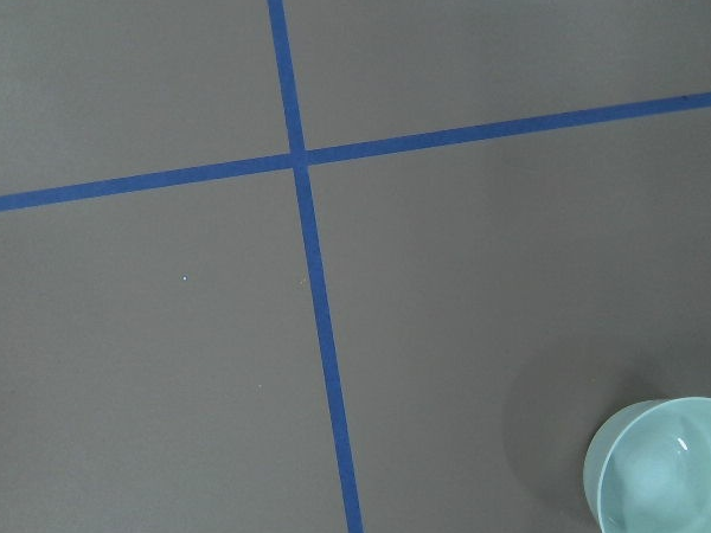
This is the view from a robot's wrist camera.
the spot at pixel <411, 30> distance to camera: 371 millimeters.
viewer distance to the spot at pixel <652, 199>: 378 millimeters.
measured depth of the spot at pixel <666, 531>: 372 millimeters.
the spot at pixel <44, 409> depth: 353 millimeters.
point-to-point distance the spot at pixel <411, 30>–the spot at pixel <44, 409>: 348 millimeters.
